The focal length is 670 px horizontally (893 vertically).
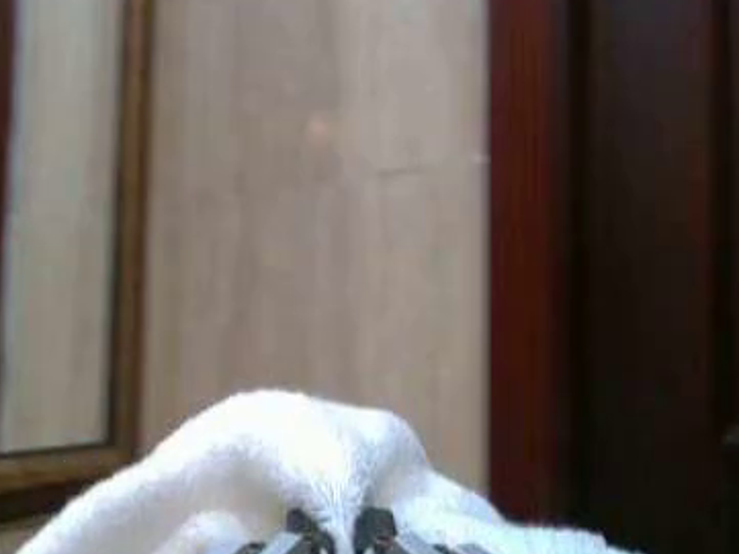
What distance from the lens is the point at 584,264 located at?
2.361ft

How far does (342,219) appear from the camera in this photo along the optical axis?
29.63 inches

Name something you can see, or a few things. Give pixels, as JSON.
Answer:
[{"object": "towel", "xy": [254, 524]}]

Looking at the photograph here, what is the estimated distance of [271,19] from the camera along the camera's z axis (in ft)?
2.694

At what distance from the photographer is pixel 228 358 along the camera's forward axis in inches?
31.40

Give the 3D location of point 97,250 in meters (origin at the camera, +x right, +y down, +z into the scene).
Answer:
(-0.369, -0.027, 0.879)

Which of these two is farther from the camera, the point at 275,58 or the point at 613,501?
the point at 275,58

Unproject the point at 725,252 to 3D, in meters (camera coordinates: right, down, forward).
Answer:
(0.340, -0.017, 0.678)

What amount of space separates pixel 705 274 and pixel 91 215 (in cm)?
73.8

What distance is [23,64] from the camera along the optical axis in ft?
3.226

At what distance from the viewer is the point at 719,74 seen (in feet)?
2.278

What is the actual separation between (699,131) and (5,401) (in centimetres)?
91.7

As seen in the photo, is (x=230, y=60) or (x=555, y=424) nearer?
(x=555, y=424)

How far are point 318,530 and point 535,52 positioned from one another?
0.546 m

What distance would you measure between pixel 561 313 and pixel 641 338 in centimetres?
10.3

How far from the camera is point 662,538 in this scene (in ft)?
2.215

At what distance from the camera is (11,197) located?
96.6 centimetres

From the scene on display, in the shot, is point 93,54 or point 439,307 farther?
point 93,54
